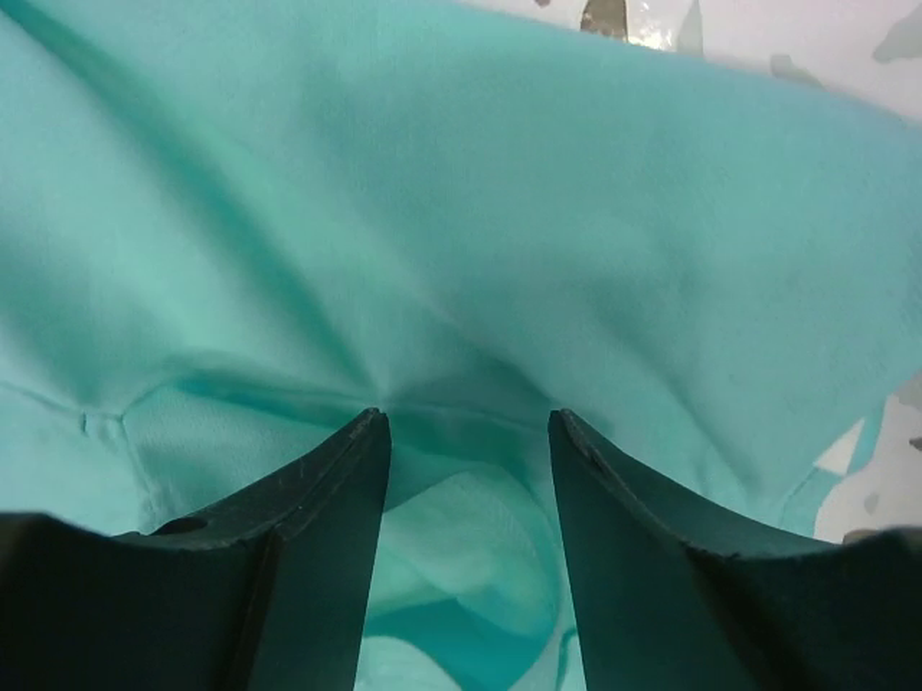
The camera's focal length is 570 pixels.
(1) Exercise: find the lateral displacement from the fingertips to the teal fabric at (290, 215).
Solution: 4.3 cm left
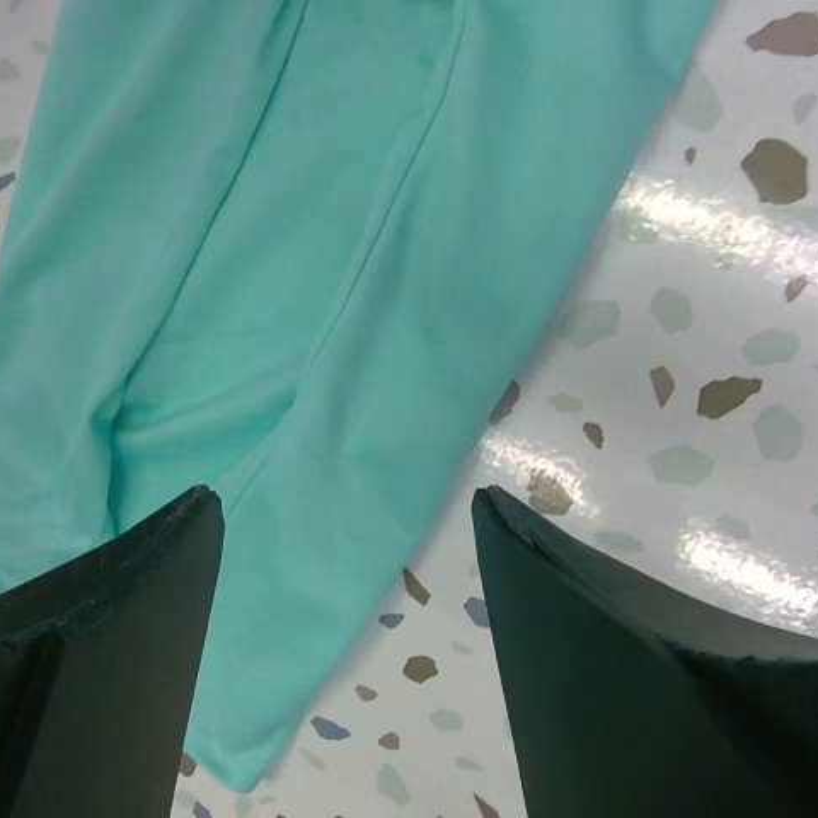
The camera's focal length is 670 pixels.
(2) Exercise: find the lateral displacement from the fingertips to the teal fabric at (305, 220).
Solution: 1.7 cm left
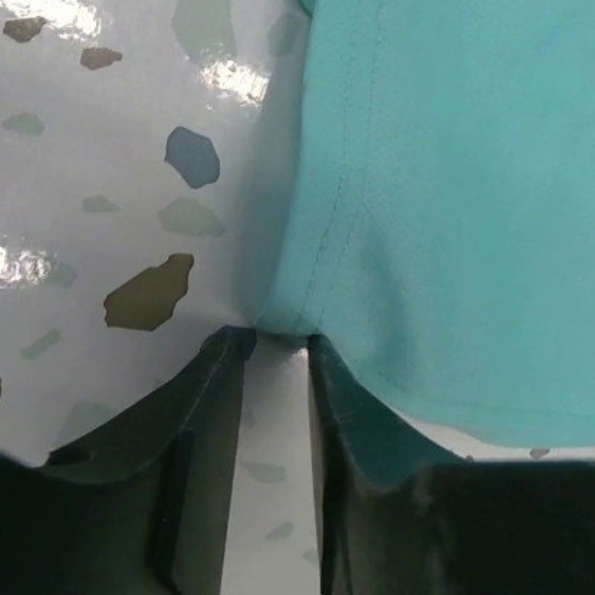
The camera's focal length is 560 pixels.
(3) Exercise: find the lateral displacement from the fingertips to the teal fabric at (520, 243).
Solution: 7.5 cm right
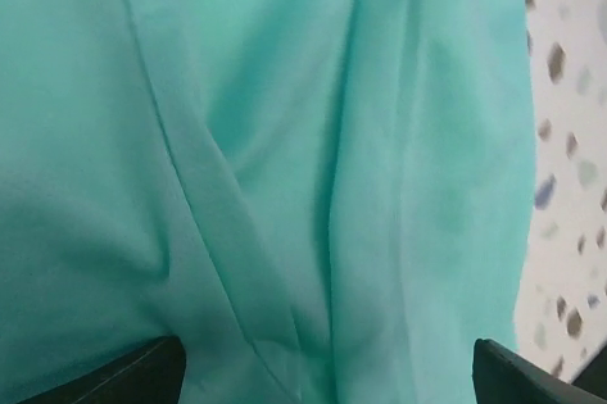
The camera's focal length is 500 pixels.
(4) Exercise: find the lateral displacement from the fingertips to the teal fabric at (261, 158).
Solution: 2.0 cm left
